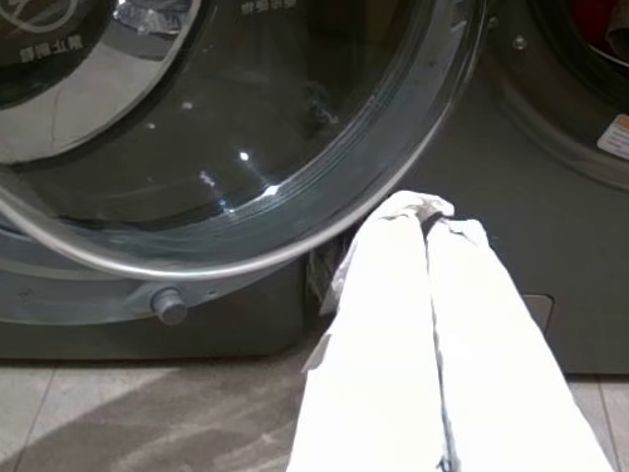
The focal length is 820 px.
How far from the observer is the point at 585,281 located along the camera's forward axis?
878 mm

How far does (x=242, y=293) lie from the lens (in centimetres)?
93.6

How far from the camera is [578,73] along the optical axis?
0.77m

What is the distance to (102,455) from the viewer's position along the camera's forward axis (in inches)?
35.83

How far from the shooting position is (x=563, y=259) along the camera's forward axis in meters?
0.86

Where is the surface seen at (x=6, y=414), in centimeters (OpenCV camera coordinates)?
(-36.0, 21.1, 95.4)

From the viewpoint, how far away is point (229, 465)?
89.6 centimetres

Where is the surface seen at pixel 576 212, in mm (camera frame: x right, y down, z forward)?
(270, -23, 820)

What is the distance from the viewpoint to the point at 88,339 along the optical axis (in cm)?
97.2

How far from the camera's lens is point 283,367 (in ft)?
3.31

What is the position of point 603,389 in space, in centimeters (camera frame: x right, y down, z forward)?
(35.7, 19.0, 97.0)

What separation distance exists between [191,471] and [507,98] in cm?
52.0

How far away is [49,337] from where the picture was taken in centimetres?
96.7
